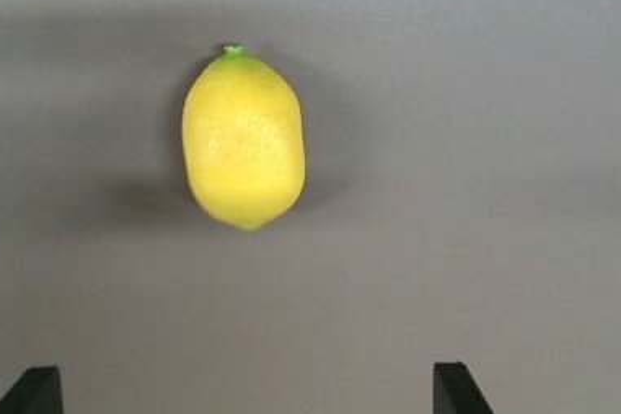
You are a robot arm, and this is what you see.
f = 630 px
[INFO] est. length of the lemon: 3.5 inches.
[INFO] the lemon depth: 11.5 inches.
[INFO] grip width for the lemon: 2.2 inches.
